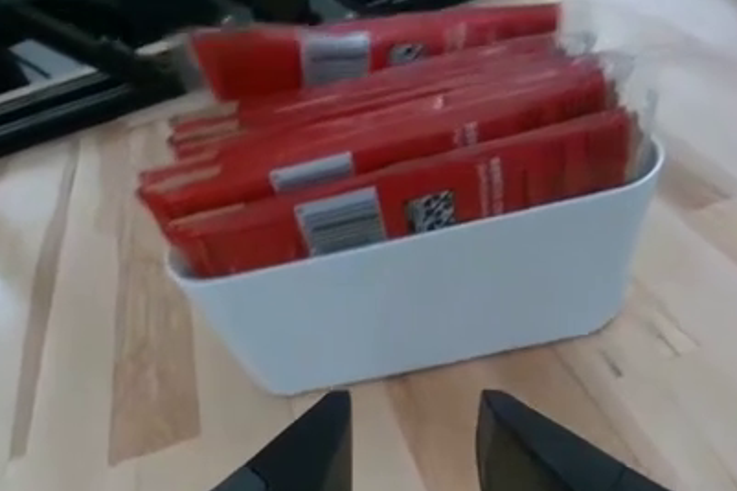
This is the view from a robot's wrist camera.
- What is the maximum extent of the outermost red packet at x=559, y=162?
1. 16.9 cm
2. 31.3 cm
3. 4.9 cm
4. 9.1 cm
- 1.
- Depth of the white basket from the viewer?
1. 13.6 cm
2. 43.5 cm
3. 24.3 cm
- 3.
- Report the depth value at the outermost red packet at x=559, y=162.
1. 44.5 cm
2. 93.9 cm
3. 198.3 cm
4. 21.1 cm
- 4.
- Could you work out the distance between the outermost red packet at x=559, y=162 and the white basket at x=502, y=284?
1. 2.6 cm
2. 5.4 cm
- 2.
